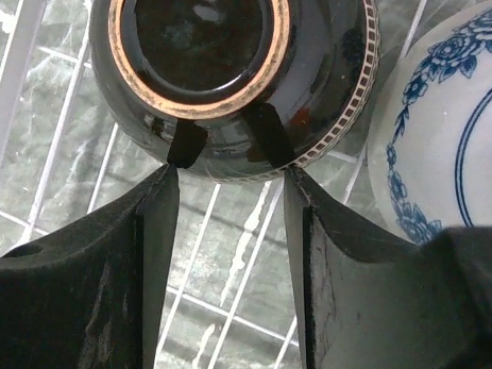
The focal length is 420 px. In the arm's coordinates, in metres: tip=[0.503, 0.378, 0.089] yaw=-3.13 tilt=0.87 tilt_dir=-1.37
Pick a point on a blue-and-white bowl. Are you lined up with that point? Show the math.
Blue-and-white bowl: at (474, 141)
Spot straight below the gripper: (238, 170)
Gap right in the image ≈ 0.073 m
Gap up in the image ≈ 0.013 m
Image right, in the arm's axes = (cos(yaw), sin(yaw)) = (cos(-3.13), sin(-3.13)) = (-1.000, -0.012)
Image up, in the arm's axes = (-sin(yaw), cos(yaw)) = (0.012, -1.000)
Move = gap right × image right + gap up × image up = 0.073 × (-1.000, -0.012) + 0.013 × (0.012, -1.000) = (-0.073, -0.014) m
Goal = tip + move = (0.503, 0.378) + (-0.073, -0.014) = (0.430, 0.364) m
Distance to move = √((-0.073)² + (-0.014)²) = 0.074 m
Lined up (within 0.02 m)? 0.074 ≥ 0.02, so no
